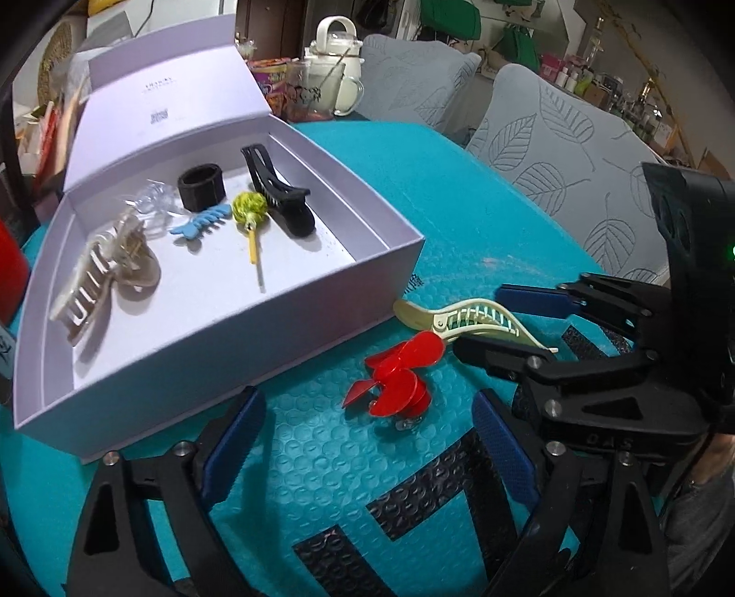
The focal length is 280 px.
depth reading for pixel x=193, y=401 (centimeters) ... 10.8
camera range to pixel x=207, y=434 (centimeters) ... 7.6
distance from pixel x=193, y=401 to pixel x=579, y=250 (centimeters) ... 37.3
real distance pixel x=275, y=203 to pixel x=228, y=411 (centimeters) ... 15.0
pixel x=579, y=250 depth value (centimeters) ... 25.1
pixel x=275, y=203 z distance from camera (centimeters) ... 18.5
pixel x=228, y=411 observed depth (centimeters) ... 8.9
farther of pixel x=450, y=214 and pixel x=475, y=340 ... pixel x=450, y=214
